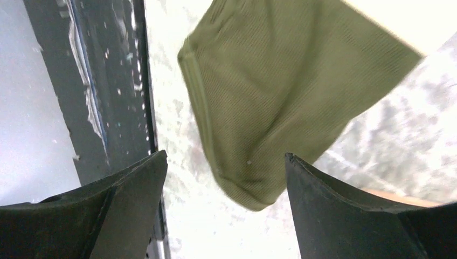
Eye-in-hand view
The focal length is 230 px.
Input: How far is the green fabric at x=289, y=63 displaced sideways from the gripper fingers? Use centimetres. Reply in plain English.
Output: Maybe 5.2 cm right.
